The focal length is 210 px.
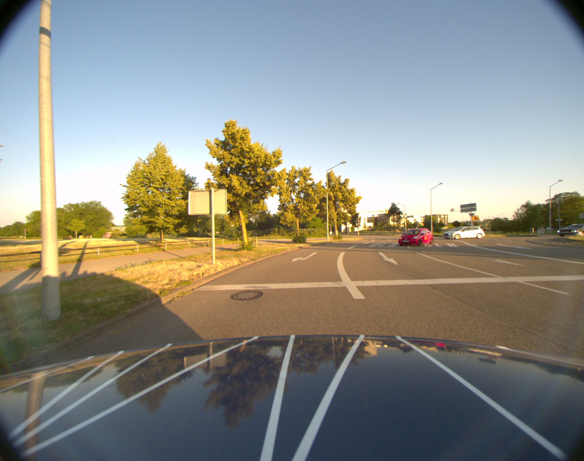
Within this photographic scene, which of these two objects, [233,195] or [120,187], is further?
[120,187]

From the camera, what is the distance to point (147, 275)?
25.2ft

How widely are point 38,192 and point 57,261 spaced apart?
11849 mm

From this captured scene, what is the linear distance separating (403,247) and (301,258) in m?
9.38

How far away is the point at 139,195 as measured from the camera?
15.4 meters

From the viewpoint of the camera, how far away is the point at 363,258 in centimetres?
1073

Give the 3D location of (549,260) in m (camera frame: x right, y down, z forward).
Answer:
(10.56, 1.14, 8.43)

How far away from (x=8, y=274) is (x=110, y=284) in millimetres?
5929

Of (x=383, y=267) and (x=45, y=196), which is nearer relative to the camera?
(x=45, y=196)

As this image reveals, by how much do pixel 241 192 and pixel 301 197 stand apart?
13158 mm

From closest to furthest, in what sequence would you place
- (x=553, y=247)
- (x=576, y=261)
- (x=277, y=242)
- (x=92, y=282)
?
(x=92, y=282) < (x=576, y=261) < (x=553, y=247) < (x=277, y=242)

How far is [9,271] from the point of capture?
332 inches

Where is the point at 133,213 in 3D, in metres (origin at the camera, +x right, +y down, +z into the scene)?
(-12.80, -1.55, 16.40)

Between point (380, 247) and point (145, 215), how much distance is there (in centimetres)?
1960

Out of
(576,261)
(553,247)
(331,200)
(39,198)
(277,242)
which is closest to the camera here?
(39,198)

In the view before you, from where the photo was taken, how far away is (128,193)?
1561 cm

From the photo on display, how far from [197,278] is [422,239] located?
17.2 m

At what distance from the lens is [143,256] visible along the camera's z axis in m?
13.6

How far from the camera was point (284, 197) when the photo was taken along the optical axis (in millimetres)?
21593

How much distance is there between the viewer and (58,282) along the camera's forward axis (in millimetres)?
7066

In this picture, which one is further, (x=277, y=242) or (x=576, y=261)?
(x=277, y=242)

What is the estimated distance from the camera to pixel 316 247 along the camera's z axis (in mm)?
19411

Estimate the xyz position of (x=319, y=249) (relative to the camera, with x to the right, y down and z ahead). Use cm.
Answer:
(216, 137, 1676)
